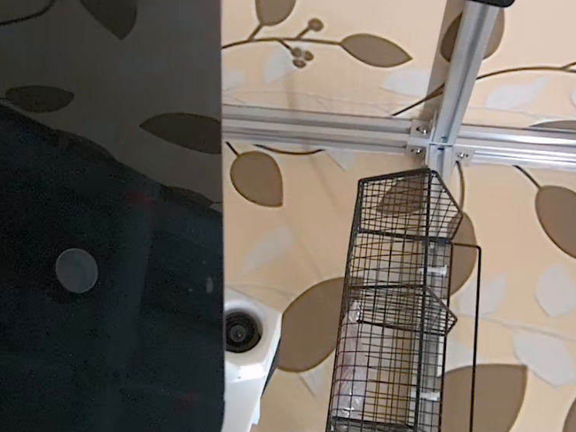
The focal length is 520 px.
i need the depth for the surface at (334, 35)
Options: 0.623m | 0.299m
0.623m

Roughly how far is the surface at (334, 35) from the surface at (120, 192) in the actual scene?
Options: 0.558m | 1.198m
0.558m

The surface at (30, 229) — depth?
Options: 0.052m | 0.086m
0.086m

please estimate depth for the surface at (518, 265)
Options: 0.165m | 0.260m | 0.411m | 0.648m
0.648m

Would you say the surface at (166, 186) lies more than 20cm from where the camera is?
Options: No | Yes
No

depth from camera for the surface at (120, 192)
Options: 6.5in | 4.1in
4.1in

